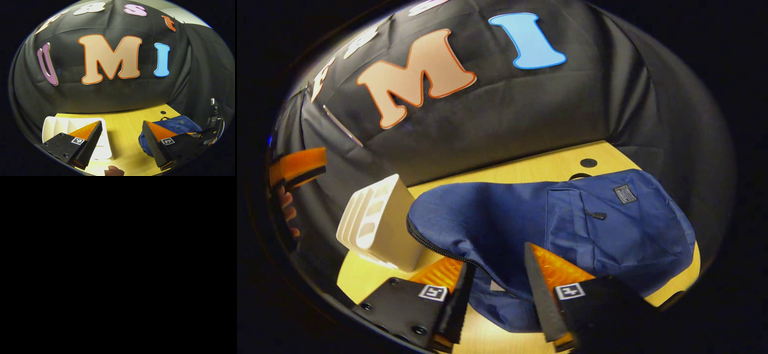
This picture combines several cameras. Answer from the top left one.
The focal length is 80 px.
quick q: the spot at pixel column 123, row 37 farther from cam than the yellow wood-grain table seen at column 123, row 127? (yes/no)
No

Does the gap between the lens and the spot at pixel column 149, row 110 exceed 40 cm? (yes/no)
Yes

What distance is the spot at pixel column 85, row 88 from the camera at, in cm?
About 41.0 cm

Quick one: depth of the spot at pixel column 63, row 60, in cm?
About 31.7 cm

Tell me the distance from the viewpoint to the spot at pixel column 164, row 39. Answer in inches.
About 14.2 in

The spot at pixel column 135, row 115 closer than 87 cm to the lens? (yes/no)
Yes

